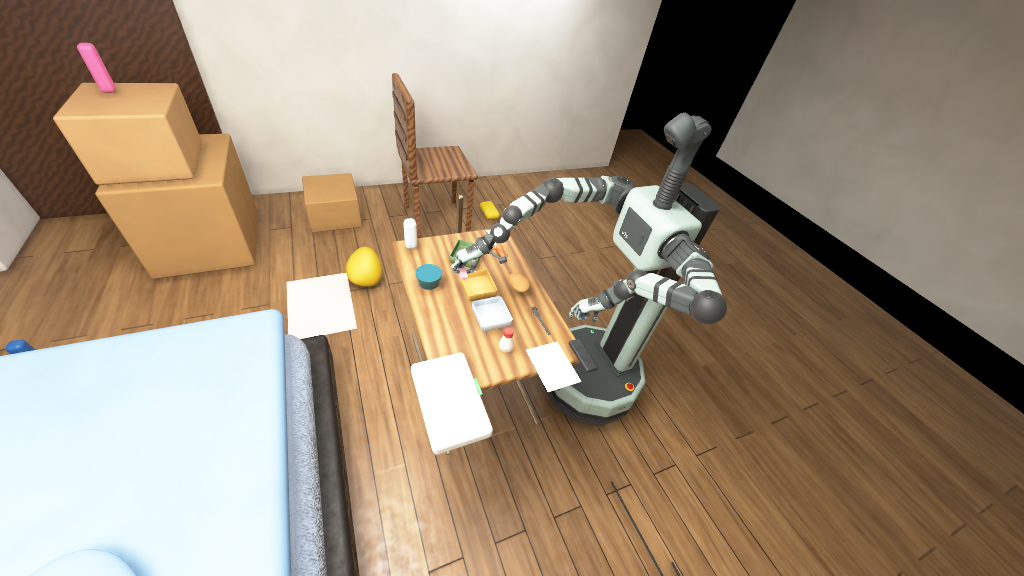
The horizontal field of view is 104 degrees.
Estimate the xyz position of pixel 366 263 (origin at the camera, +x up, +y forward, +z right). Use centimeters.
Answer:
(15.2, 248.8, -90.3)

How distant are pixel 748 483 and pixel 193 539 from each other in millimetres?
2255

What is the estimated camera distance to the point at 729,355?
8.558ft

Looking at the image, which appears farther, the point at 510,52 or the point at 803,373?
the point at 510,52

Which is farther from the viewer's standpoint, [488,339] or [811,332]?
[811,332]

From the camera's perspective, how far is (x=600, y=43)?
3.382 m

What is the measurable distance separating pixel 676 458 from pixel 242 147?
3473mm

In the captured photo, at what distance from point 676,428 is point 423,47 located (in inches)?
118.98

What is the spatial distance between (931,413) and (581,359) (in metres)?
2.639

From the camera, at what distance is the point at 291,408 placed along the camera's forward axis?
1493 millimetres

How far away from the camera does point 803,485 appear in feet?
6.688

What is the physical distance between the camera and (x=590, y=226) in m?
3.469

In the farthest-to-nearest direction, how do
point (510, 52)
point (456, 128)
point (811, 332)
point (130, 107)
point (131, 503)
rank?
point (456, 128)
point (510, 52)
point (811, 332)
point (130, 107)
point (131, 503)

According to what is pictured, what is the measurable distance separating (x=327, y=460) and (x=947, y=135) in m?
4.719

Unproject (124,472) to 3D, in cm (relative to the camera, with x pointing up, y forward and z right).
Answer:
(-52.0, 113.0, -109.2)

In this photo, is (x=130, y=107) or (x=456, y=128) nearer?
(x=130, y=107)

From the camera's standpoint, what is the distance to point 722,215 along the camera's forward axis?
3915 mm

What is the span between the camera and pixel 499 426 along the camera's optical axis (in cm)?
204.7

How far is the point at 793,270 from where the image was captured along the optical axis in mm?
3402

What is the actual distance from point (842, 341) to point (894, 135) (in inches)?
76.44

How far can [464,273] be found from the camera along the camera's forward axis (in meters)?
1.412

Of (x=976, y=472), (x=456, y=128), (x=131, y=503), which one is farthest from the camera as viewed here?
(x=456, y=128)

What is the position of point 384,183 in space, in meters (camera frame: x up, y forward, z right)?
(0.914, 3.507, -1.115)
